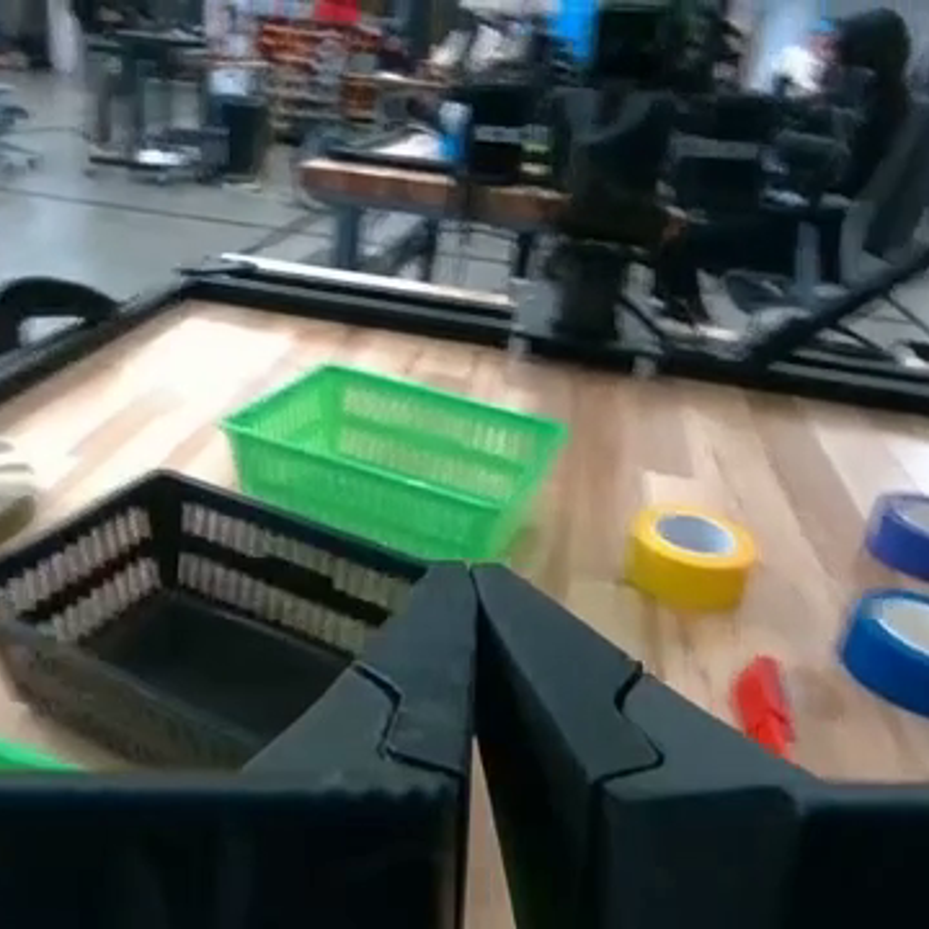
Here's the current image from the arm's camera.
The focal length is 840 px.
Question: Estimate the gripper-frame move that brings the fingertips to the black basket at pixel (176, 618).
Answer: Go 10.6 cm left, 13.0 cm down and 22.6 cm forward.

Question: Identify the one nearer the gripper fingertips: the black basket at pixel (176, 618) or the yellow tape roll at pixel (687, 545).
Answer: It's the black basket.

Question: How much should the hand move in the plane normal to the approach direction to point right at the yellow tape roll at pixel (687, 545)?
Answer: Move 14.4 cm right and 13.1 cm down.

